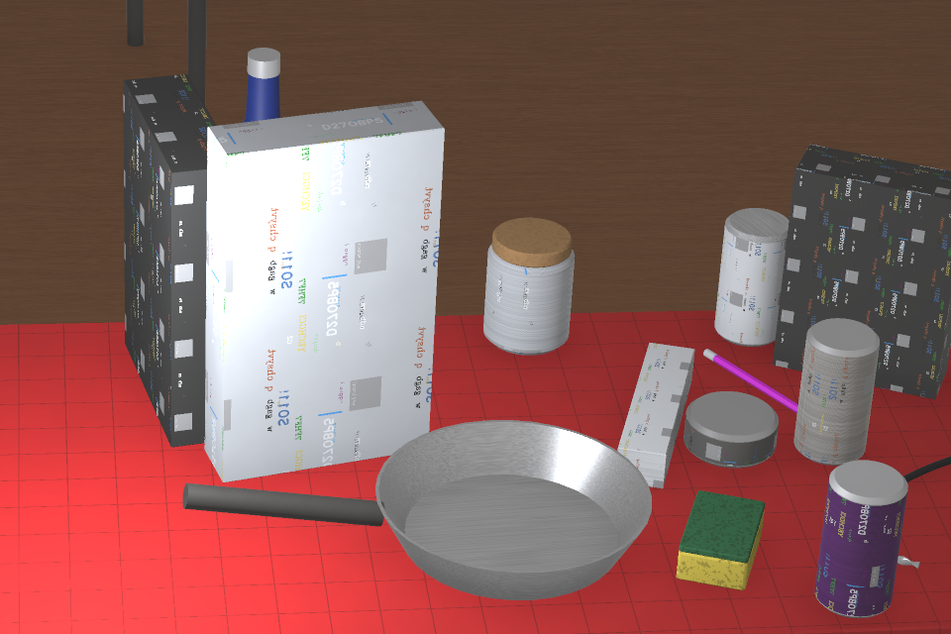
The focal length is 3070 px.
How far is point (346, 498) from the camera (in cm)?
262.9
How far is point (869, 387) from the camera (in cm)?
277.6
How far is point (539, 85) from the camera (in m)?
4.95
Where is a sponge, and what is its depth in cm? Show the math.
Pixel: (720, 540)
Opposite edges: (683, 533), (756, 546)
Size in the image = sqrt((756 - 683)^2 + (546 - 533)^2) = 74 px
Real size: about 6.3 cm
Depth = focal length * real size / size in the image = 3070 * 6.3 / 74 = 261.4 cm
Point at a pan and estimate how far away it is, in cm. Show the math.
Pixel: (485, 507)
Opposite edges: (193, 510), (651, 510)
Size in the image = 651 - 193 = 458 px
Real size: about 39.4 cm
Depth = focal length * real size / size in the image = 3070 * 39.4 / 458 = 264.1 cm
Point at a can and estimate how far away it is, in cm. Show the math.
Pixel: (751, 276)
Opposite edges: (742, 344), (758, 208)
Size in the image = sqrt((758 - 742)^2 + (344 - 208)^2) = 137 px
Real size: about 13.4 cm
Depth = focal length * real size / size in the image = 3070 * 13.4 / 137 = 300.3 cm
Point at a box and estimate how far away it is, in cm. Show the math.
Pixel: (657, 410)
Opposite edges: (630, 406), (680, 420)
Size in the image = sqrt((680 - 630)^2 + (420 - 406)^2) = 52 px
Real size: about 4.9 cm
Depth = focal length * real size / size in the image = 3070 * 4.9 / 52 = 289.3 cm
